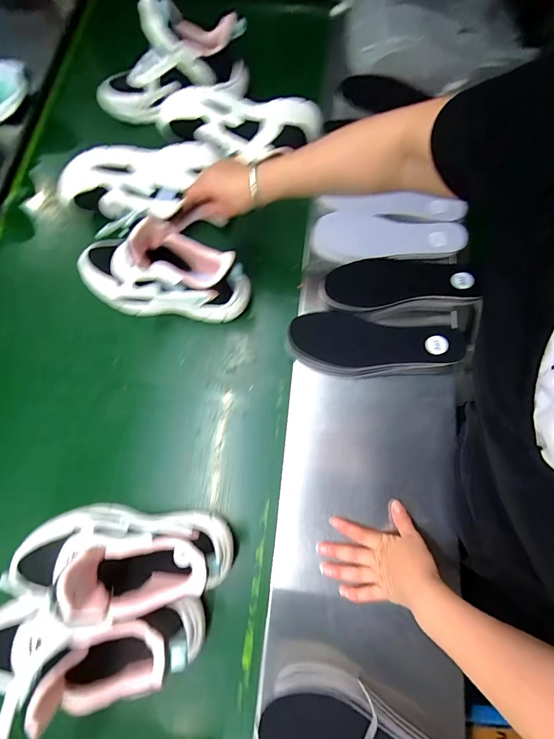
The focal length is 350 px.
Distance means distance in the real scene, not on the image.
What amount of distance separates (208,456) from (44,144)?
67.4 centimetres

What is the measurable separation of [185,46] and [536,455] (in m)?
0.774

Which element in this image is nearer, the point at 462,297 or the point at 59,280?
the point at 462,297

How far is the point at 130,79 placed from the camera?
62.5 cm

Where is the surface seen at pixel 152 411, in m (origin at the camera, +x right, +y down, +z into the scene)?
(-0.191, 0.065, 0.530)

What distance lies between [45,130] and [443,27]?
0.747m

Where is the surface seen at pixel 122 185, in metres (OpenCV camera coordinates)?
(-0.245, -0.292, 0.549)

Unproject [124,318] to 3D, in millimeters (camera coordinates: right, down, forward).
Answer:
(-253, -85, 573)

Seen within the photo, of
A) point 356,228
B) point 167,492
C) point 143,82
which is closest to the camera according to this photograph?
point 167,492

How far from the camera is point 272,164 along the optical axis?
1.375 ft

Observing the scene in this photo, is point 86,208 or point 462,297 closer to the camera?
point 462,297

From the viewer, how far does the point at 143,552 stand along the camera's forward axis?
38.5cm

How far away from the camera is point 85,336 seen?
22.49 inches

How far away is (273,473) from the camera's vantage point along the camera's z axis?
0.497m

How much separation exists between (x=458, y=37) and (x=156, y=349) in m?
0.775

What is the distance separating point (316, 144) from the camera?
40.4 cm

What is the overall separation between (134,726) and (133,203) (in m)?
0.733

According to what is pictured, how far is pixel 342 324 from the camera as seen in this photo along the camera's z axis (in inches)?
19.81

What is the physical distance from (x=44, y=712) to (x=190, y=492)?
245 mm

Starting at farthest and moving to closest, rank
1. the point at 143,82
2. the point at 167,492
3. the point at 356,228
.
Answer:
the point at 143,82 → the point at 356,228 → the point at 167,492

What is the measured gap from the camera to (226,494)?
0.492 meters

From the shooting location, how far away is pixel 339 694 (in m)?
0.366
